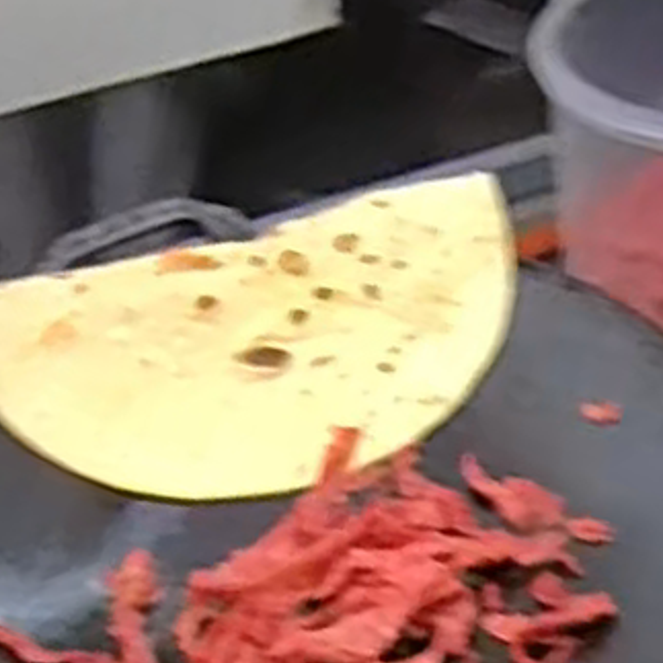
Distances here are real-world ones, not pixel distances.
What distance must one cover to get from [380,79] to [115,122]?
1.155 ft

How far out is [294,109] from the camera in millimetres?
1916

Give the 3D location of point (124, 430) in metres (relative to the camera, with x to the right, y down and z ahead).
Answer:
(-0.090, 0.043, 0.634)

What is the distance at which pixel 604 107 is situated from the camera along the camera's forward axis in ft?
2.54

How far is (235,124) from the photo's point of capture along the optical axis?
191.3 centimetres

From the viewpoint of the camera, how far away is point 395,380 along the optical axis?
2.119ft

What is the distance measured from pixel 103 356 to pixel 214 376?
51mm

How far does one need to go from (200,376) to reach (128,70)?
0.25 meters

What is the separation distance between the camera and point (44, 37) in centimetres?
78.8

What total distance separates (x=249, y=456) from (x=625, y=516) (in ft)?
0.53

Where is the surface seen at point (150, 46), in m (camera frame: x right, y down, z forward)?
(-0.100, -0.157, 0.815)

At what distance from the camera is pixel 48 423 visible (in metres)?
0.64

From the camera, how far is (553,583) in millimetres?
543

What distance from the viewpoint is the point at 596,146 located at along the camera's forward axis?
0.86 metres

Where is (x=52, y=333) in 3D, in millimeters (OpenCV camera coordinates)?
(-126, 1, 658)

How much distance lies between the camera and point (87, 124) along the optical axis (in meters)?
1.91
